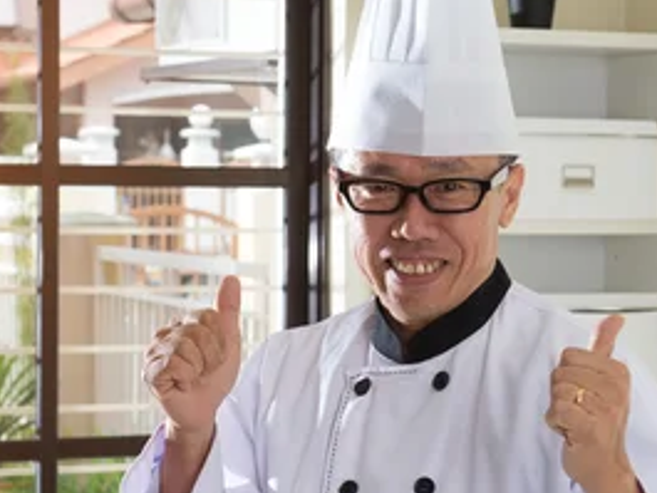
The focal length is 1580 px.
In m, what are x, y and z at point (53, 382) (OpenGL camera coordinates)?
(-0.50, -0.25, -2.85)

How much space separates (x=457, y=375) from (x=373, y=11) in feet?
1.32

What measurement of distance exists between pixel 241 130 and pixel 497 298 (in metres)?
1.43

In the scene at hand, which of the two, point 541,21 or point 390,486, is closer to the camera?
point 390,486

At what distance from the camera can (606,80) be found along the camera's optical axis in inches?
117

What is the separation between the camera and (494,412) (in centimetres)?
162

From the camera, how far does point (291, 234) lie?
296 cm

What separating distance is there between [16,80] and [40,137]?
0.35 m

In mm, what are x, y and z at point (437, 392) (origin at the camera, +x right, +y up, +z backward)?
(114, -153, -1647)

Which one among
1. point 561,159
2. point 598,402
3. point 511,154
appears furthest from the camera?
point 561,159

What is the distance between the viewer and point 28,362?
2932 mm

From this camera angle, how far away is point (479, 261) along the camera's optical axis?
1591 millimetres

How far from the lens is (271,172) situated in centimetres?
296

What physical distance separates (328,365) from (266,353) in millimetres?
104

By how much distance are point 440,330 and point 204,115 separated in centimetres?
141

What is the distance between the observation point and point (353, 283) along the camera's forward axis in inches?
109

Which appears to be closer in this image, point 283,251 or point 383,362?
point 383,362

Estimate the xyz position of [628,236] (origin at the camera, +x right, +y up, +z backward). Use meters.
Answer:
(0.55, 0.02, -2.90)

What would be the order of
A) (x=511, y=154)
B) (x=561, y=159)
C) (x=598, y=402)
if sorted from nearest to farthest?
(x=598, y=402) → (x=511, y=154) → (x=561, y=159)

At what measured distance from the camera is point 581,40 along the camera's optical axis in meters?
2.73

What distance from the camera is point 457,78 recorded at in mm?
1613

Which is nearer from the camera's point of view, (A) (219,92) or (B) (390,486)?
(B) (390,486)

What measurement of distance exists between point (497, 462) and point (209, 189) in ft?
4.93
